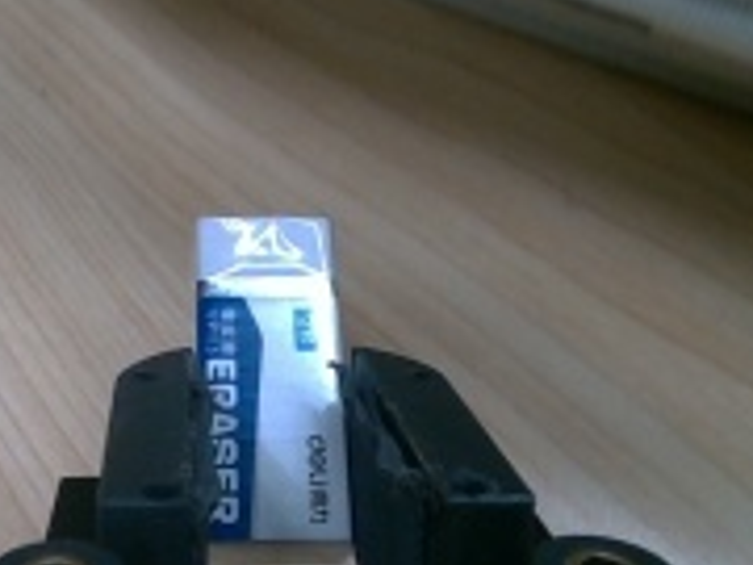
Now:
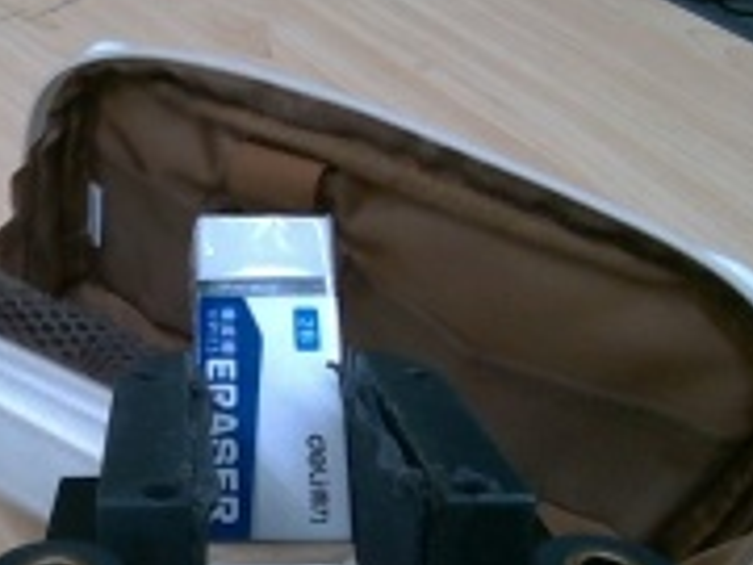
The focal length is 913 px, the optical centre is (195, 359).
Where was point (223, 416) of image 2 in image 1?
moved
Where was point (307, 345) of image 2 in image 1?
moved
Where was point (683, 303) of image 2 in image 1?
out of view
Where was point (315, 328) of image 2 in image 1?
moved
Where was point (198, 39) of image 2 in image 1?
out of view
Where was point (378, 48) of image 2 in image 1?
out of view
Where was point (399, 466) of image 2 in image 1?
on the gripper
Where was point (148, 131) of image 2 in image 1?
out of view
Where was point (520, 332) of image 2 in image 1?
out of view
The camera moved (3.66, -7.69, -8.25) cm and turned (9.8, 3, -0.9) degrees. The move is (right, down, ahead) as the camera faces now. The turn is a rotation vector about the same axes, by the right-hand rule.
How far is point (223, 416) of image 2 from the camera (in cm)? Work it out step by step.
In image 1: it moved, so can't triangulate
Depth by eye ≈ 10.8 cm
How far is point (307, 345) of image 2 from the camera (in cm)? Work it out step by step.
In image 1: it moved, so can't triangulate
Depth by eye ≈ 11.4 cm
